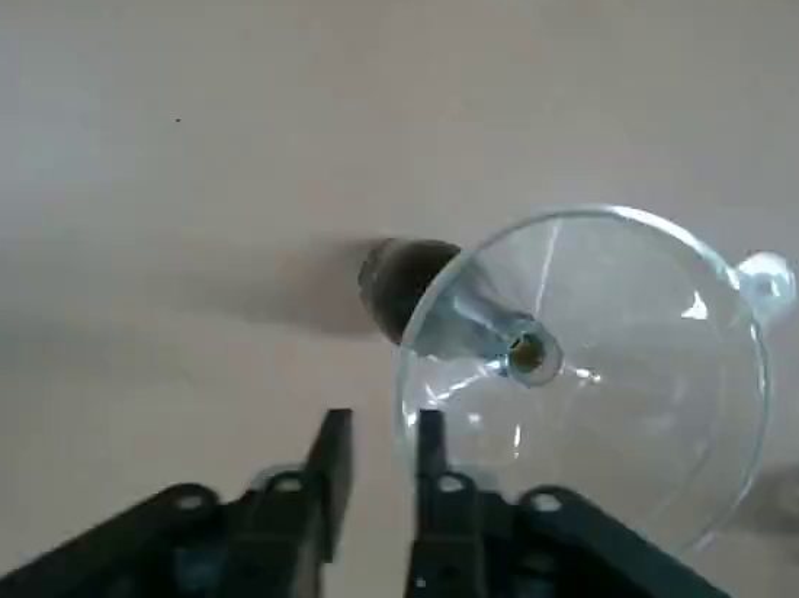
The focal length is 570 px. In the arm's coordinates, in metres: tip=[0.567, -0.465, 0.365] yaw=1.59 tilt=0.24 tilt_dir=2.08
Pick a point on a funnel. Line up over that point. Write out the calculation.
Funnel: pixel (590, 367)
Going straight down, the gripper lands at: (329, 306)
Gap right in the image ≈ 0.102 m
Gap up in the image ≈ 0.000 m
Image right, in the arm's axes = (cos(yaw), sin(yaw)) = (cos(1.59), sin(1.59)) = (-0.019, 1.000)
Image up, in the arm's axes = (-sin(yaw), cos(yaw)) = (-1.000, -0.019)
Move = gap right × image right + gap up × image up = 0.102 × (-0.019, 1.000) + 0.000 × (-1.000, -0.019) = (-0.002, 0.102) m
Target = tip + move = (0.567, -0.465) + (-0.002, 0.102) = (0.565, -0.363) m
Distance to move = √((-0.002)² + 0.102²) = 0.102 m
Lined up before moving (within 0.02 m)? 0.102 ≥ 0.02, so no
